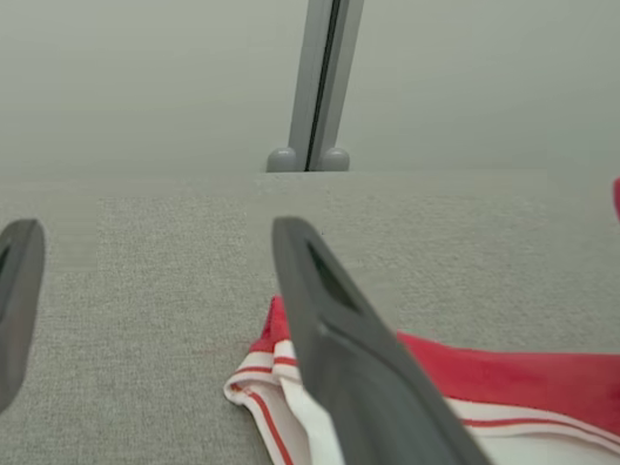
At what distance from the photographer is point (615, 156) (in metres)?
0.955

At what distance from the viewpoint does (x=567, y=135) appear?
3.009 feet

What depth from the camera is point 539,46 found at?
2.703 feet

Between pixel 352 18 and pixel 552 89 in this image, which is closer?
pixel 352 18

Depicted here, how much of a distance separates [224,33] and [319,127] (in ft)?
0.640

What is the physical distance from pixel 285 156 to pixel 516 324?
20.90 inches

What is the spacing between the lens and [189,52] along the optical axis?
0.700 metres

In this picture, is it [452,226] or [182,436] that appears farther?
[452,226]

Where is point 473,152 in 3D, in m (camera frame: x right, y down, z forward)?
(0.232, -0.119, 0.892)

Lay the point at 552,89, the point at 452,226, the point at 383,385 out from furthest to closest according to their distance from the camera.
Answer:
1. the point at 552,89
2. the point at 452,226
3. the point at 383,385

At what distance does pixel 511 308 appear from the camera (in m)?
0.338

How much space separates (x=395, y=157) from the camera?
0.864m

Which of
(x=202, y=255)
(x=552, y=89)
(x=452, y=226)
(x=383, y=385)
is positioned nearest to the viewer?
(x=383, y=385)

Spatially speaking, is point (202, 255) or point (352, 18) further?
point (352, 18)

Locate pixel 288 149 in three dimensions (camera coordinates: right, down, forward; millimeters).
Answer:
(-28, -117, 815)

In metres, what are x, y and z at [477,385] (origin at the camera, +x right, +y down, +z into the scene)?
(0.070, 0.066, 0.274)

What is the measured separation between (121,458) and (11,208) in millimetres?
220

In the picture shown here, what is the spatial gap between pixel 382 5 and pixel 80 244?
0.548 m

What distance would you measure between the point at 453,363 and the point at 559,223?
7.74 inches

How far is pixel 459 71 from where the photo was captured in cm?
81.2

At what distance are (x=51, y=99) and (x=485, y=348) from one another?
0.597 m

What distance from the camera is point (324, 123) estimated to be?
0.810m

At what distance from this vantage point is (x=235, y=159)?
2.591ft
